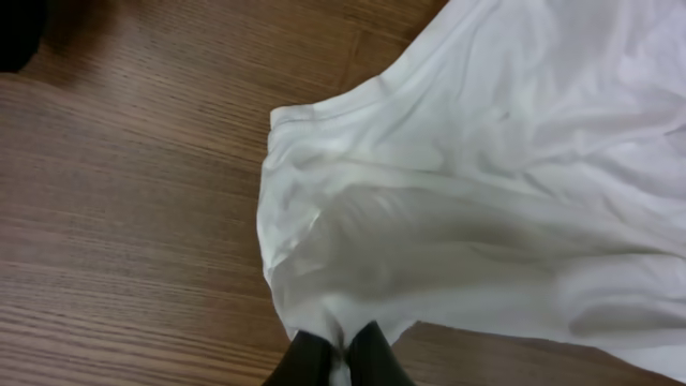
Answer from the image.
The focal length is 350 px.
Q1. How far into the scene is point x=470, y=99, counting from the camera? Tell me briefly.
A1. 22.2 centimeters.

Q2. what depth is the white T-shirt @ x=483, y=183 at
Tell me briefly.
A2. Roughly 23.5 centimeters.

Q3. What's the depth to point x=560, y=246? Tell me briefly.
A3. 25.5 centimeters from the camera.

